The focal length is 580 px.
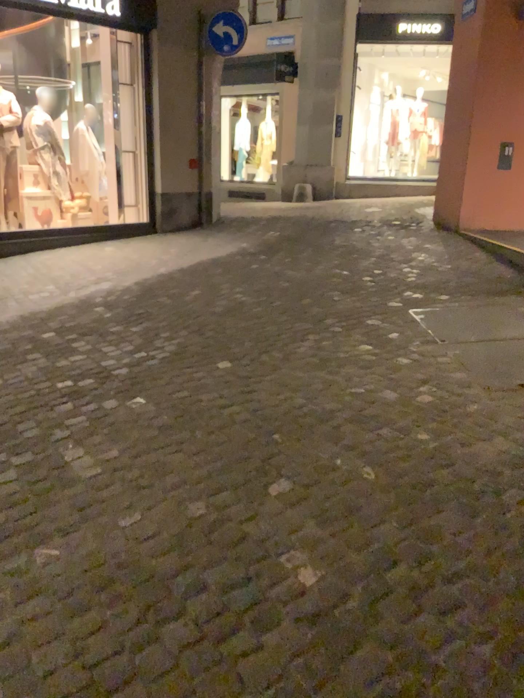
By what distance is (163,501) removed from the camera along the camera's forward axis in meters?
2.17

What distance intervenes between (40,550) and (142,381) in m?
1.40

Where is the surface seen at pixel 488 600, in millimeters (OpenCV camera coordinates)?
(645, 733, 1650)

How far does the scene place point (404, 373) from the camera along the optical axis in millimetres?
3193

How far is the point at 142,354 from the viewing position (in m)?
3.69

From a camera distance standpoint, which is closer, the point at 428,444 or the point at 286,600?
the point at 286,600

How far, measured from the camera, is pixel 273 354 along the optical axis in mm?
3564

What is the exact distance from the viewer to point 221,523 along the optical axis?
6.64 feet

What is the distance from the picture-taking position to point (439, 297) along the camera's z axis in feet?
14.8

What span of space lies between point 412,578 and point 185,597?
26.5 inches

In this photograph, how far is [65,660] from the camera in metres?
1.53

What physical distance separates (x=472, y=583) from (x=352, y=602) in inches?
14.5

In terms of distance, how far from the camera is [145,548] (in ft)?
6.32

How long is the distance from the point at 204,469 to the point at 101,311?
2.69 m

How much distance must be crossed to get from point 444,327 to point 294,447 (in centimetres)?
183

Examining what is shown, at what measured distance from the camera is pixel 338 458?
7.86 feet

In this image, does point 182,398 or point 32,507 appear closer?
point 32,507

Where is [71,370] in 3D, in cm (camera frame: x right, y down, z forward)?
(-114, 18, 349)

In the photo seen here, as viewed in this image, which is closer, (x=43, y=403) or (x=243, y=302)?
(x=43, y=403)

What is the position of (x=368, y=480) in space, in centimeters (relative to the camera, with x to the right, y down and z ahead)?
(41, 53, 223)

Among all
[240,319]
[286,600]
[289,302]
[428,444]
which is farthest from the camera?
[289,302]

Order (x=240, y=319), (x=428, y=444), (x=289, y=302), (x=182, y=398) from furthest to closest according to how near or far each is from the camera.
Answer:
(x=289, y=302) → (x=240, y=319) → (x=182, y=398) → (x=428, y=444)

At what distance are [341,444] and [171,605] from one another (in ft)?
3.50
